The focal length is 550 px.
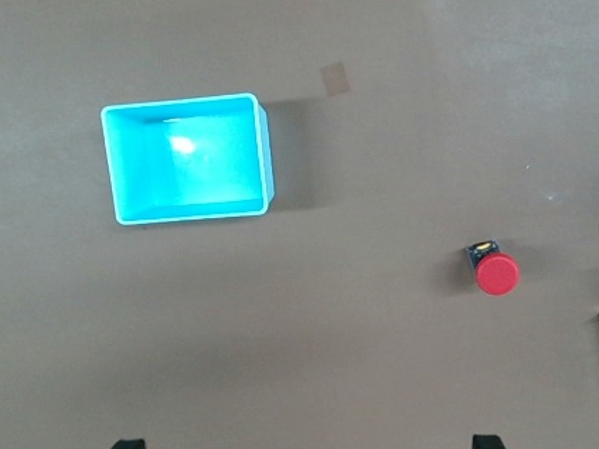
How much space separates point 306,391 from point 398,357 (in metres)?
0.11

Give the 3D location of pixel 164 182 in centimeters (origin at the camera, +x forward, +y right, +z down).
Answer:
(58.7, -13.8, -4.4)

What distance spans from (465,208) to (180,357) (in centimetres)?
34.6

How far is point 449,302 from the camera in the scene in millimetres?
562

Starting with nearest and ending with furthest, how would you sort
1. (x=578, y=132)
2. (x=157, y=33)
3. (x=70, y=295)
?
(x=578, y=132) < (x=157, y=33) < (x=70, y=295)

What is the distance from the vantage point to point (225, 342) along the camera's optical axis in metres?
0.60

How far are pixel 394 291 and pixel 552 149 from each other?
0.21 m

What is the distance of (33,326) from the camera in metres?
0.63

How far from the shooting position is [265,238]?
58.1 cm

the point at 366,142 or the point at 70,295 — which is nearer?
the point at 366,142

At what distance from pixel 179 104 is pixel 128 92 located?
100 millimetres

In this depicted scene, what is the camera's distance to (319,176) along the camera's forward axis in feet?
1.85

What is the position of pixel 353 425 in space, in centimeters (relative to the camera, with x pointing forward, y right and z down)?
(59.4, 6.0, 22.2)

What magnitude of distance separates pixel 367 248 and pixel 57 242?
13.16 inches

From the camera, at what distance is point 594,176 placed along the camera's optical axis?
52.5 cm

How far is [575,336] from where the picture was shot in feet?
1.80

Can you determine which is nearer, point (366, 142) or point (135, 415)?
point (366, 142)

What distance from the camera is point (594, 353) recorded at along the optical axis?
0.55 metres

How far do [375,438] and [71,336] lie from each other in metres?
0.36

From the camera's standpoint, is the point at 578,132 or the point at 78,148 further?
the point at 78,148

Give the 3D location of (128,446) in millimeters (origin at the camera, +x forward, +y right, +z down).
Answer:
(144, -44, 58)

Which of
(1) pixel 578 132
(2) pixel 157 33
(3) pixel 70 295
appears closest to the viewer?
(1) pixel 578 132

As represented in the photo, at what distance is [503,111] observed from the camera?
530mm
